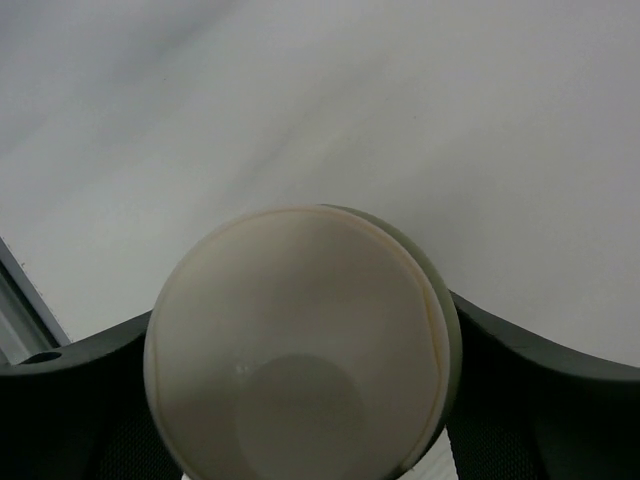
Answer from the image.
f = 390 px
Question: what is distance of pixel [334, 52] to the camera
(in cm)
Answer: 25.3 centimetres

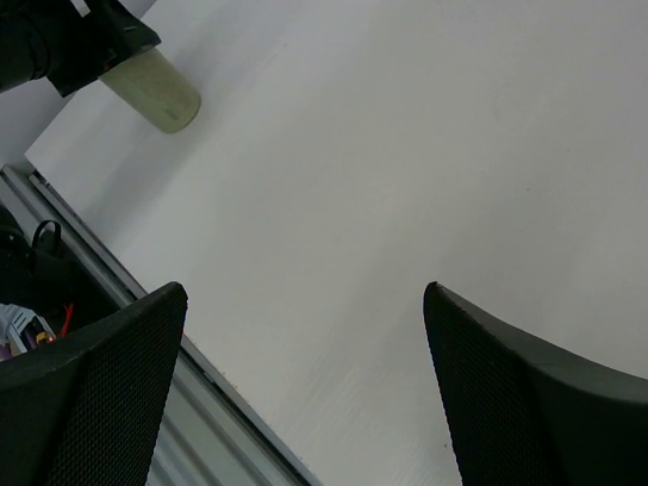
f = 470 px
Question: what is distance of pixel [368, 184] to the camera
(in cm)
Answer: 43.0 centimetres

